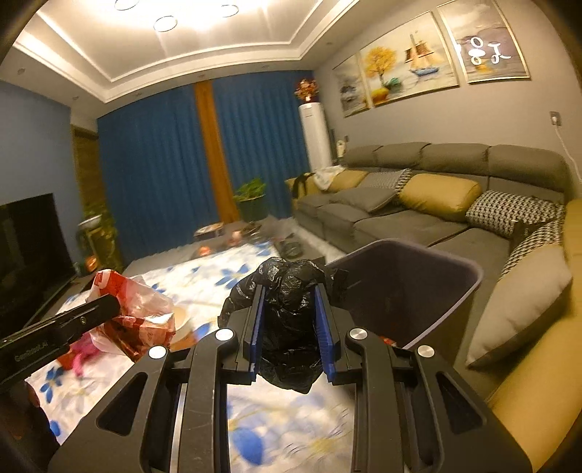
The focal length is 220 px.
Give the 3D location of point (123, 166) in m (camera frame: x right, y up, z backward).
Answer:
(-2.422, 1.044, -2.477)

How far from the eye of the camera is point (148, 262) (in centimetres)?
266.2

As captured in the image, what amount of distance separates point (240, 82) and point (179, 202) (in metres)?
2.009

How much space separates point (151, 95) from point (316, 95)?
2.531m

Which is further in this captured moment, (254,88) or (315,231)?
(254,88)

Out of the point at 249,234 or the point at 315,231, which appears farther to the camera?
the point at 315,231

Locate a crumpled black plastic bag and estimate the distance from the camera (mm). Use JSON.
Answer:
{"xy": [287, 291], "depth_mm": 107}

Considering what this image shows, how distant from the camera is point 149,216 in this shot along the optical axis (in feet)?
9.188

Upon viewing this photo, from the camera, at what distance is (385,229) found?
128.0cm

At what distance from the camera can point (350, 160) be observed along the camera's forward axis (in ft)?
8.683

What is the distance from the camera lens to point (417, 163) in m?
1.636

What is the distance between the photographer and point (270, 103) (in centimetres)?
293.6

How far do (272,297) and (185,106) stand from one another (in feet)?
11.383

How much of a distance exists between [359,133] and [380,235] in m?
1.902

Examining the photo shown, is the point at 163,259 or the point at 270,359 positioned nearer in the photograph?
the point at 270,359

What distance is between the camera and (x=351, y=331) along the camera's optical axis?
0.076 metres

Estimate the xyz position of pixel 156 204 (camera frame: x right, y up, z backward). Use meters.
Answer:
(-1.918, 0.486, -2.803)

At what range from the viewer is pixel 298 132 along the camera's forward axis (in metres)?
3.175
